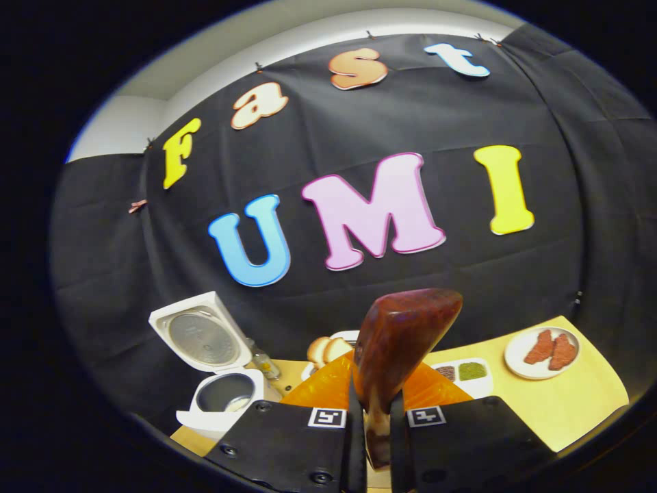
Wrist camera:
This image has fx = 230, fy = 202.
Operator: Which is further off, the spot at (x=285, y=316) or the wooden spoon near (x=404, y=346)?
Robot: the spot at (x=285, y=316)
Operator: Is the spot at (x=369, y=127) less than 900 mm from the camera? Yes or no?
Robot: yes
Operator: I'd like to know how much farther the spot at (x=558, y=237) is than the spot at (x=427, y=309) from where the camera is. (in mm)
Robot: 374 mm
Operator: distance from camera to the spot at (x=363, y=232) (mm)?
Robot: 622 mm
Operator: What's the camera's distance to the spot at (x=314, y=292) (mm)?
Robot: 695 mm
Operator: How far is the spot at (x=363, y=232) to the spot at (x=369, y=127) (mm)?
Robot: 369 mm
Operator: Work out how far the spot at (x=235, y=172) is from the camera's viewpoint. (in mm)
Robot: 703 mm
